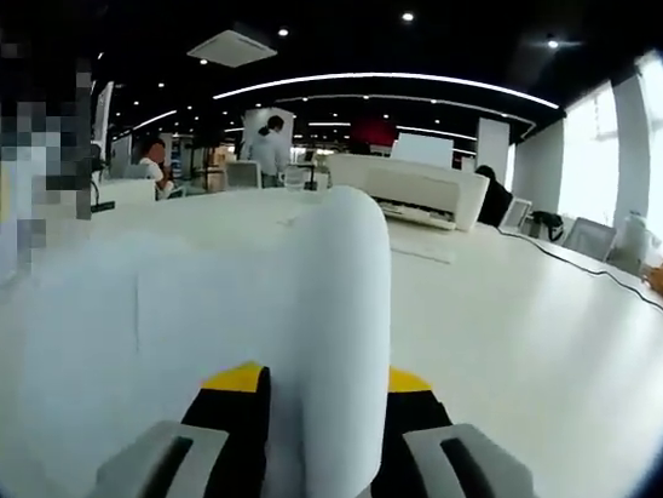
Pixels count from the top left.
the spot at (196, 204) observed depth: 0.6 m
real distance the spot at (374, 130) to the spot at (196, 204): 3.0 m
the spot at (374, 130) distance to camera: 3.0 m
lens-to-spot at (185, 127) distance: 4.5 m
